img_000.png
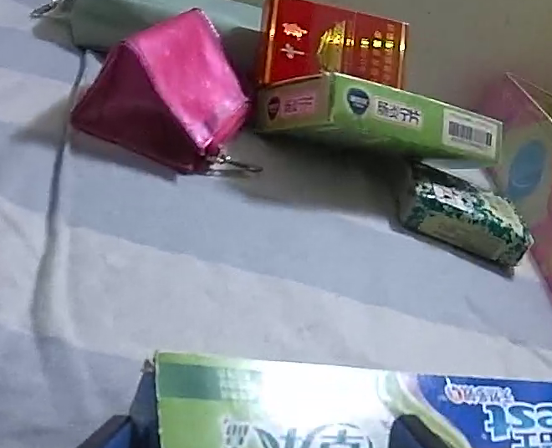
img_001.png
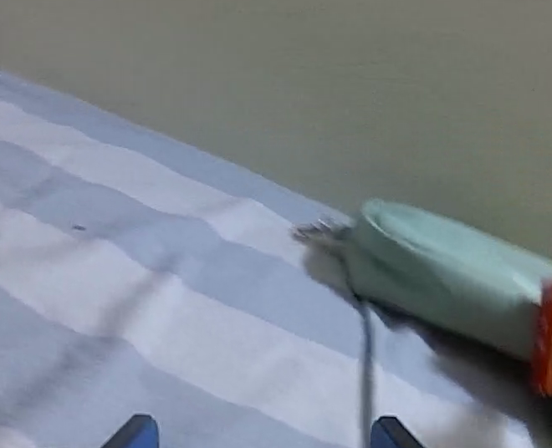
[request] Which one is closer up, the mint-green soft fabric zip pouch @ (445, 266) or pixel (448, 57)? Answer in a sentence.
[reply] It looks like the mint-green soft fabric zip pouch @ (445, 266) is nearer.
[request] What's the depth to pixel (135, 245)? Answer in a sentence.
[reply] The camera is 28.5 cm from pixel (135, 245).
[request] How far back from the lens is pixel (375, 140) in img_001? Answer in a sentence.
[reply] The depth is 40.5 cm.
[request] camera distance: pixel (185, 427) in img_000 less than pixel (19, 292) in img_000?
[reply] yep
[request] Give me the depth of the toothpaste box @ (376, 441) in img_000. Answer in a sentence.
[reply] The camera is 13.9 cm from the toothpaste box @ (376, 441) in img_000.
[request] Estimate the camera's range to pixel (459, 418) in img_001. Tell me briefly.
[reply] Maybe 25.6 cm.
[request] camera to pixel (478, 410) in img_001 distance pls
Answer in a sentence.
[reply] I'd estimate 26.7 cm.
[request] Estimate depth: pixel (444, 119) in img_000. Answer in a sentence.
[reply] I'd estimate 33.0 cm.
